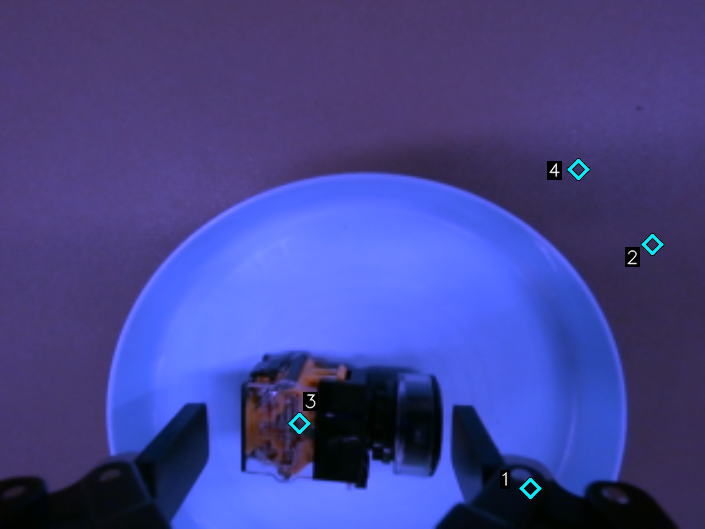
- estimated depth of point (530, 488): 10 centimeters.
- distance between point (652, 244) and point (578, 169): 4 centimeters.
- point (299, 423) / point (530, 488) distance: 7 centimeters.
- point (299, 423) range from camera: 14 centimeters.
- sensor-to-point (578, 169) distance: 16 centimeters.
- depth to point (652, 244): 16 centimeters.
